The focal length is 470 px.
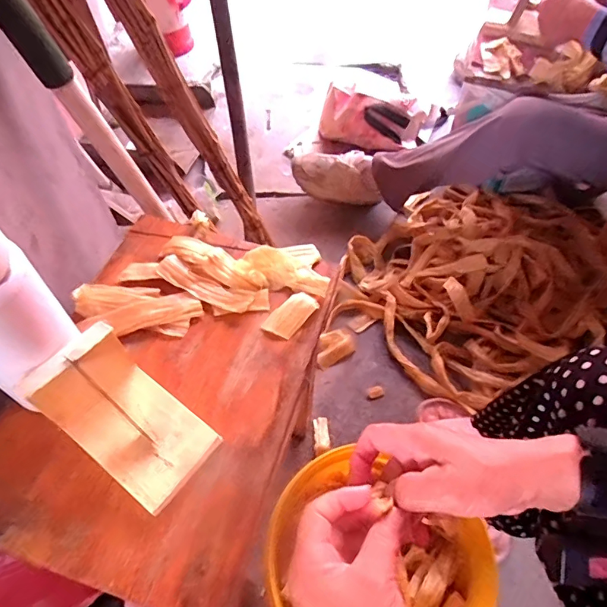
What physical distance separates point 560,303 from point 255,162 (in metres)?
0.740

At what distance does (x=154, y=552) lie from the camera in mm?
350

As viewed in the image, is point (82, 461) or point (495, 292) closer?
point (82, 461)

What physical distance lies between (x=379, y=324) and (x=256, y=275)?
1.626 ft

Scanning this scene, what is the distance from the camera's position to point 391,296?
92.0 centimetres

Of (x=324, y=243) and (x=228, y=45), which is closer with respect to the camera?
(x=228, y=45)

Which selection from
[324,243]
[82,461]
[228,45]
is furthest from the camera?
[324,243]

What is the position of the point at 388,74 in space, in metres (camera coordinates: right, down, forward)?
(0.250, -0.671, 1.370)

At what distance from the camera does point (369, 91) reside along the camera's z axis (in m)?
1.409

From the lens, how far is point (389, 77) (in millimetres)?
1364

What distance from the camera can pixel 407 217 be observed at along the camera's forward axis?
3.535 ft

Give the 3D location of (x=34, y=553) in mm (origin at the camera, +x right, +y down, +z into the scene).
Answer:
(-199, 185, 346)

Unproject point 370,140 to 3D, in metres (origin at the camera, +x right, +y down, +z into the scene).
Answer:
(0.165, -0.403, 1.156)

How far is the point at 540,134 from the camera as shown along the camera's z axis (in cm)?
80.7

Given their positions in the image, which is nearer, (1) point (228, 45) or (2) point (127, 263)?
(2) point (127, 263)

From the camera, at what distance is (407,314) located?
0.931m

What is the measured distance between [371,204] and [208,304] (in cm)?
67.5

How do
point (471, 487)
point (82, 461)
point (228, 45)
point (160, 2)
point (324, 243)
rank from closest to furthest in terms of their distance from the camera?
1. point (471, 487)
2. point (82, 461)
3. point (228, 45)
4. point (324, 243)
5. point (160, 2)

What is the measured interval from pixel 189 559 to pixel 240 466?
0.075 metres

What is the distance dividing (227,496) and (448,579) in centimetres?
33.7

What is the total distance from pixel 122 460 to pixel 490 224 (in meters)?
0.860

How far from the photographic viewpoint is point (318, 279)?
47.2 centimetres

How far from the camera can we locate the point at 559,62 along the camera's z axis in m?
0.886
